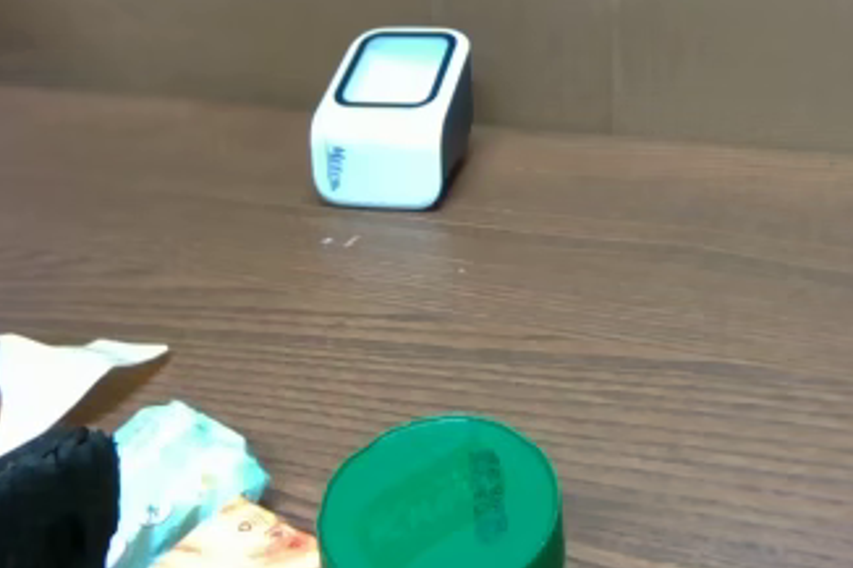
left or right the green lid at (440, 530) ... left
the green lid at (440, 530) height off gripper centerline, wrist view ... 10.8 centimetres down
the green lid at (440, 530) depth (from camera) ... 22.1 centimetres
